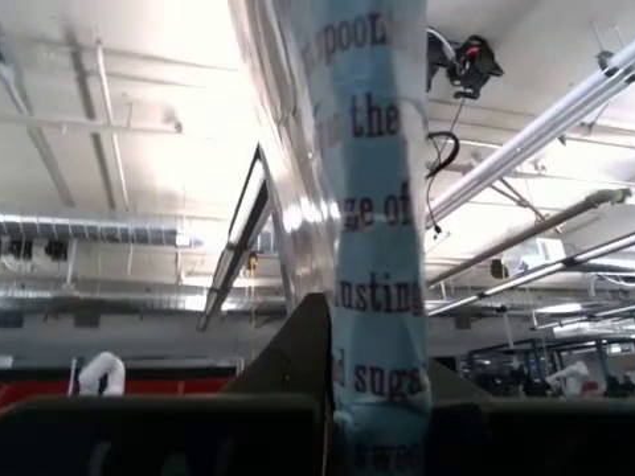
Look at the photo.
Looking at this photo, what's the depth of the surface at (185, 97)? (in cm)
Roughly 271.2 centimeters

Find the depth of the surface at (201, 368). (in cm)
Roughly 453.4 centimeters

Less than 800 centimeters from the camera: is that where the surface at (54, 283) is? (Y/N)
Y

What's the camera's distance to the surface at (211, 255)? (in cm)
Roughly 448.4 centimeters

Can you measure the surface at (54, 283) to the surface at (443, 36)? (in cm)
Roughly 413.0 centimeters

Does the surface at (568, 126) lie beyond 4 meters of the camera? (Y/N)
N

